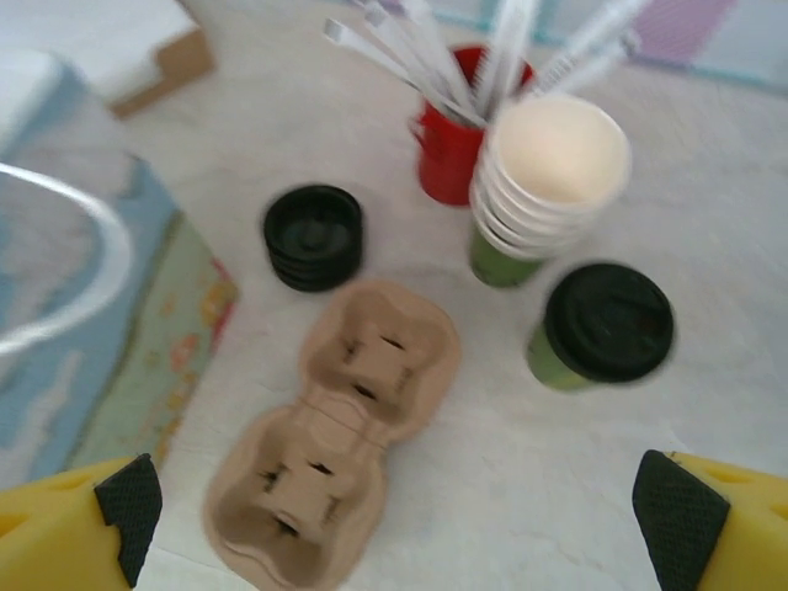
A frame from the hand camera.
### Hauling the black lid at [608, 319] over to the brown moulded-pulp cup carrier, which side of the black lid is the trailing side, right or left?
right

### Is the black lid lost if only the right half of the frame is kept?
no

